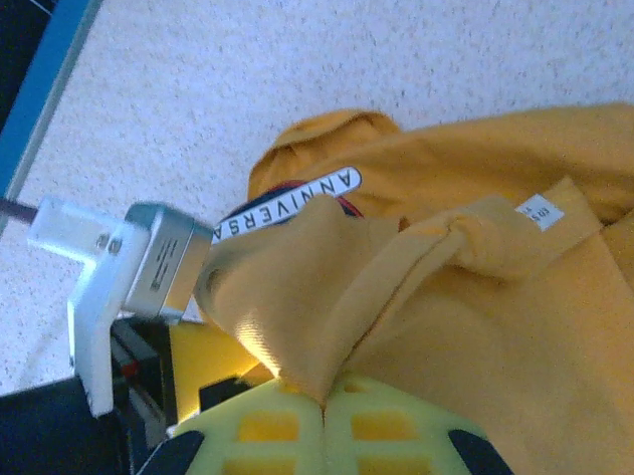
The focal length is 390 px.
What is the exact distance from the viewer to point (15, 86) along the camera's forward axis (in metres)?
0.548

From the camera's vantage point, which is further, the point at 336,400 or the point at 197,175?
the point at 197,175

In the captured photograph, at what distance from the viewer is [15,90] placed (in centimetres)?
54.9

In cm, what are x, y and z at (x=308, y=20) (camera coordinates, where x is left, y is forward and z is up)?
(0.8, 38.8, 21.4)

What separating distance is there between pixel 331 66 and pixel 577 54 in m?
0.198

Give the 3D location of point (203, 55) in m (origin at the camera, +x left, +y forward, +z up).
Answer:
(0.123, 0.428, 0.198)

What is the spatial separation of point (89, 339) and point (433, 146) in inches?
8.84

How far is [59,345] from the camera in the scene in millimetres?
410

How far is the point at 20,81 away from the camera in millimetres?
552

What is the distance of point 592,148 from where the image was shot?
207 millimetres

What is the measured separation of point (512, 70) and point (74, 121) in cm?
48.3

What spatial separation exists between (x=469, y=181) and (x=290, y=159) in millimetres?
150

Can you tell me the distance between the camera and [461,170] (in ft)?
0.874

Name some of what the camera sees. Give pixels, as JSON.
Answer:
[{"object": "yellow cloth", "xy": [297, 288]}]

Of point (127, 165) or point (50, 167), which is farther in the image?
point (50, 167)

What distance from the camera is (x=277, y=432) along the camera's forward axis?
70 mm

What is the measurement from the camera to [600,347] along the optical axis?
20.1 centimetres

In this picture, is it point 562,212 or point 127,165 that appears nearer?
point 562,212
